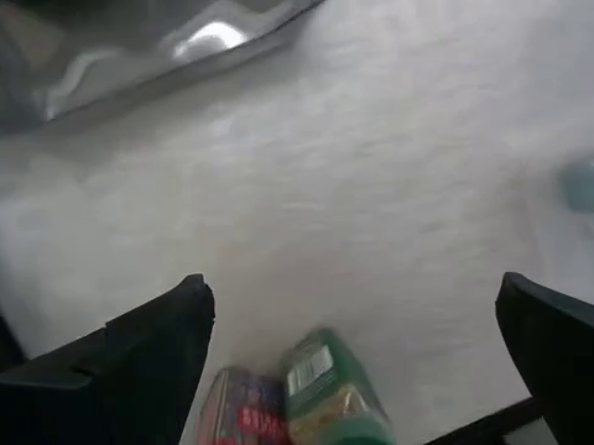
**Question:** What is the distance between the camera and the spot at pixel (125, 61)? Give it in centimetres. Leave out the unit.
**Answer:** 23.8

**Question:** How far is the green-lidded jar from where the picture was taken? Give it in centimetres. Leave out the unit. If something is missing from the image, reply not visible.
**Answer:** 18.8

